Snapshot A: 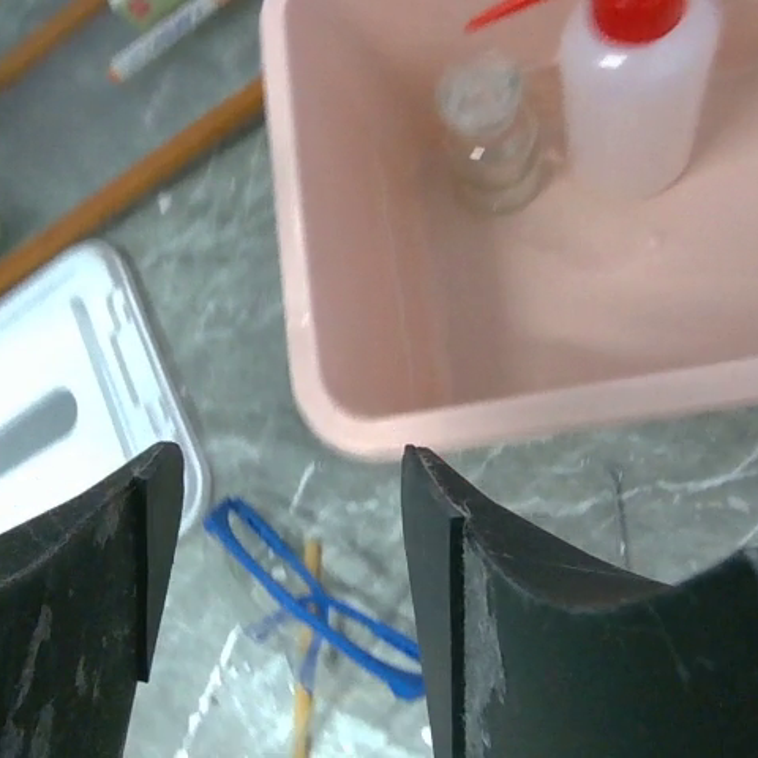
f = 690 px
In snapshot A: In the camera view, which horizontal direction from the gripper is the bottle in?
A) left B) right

B

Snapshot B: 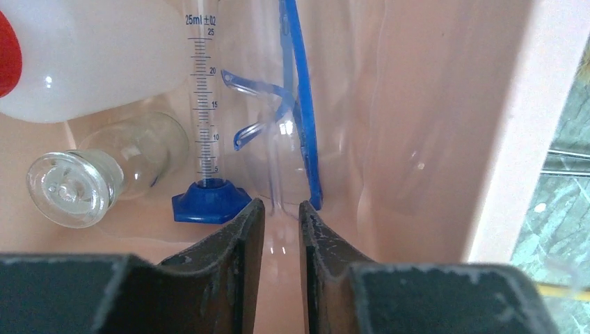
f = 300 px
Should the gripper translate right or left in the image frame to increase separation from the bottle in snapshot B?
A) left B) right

B

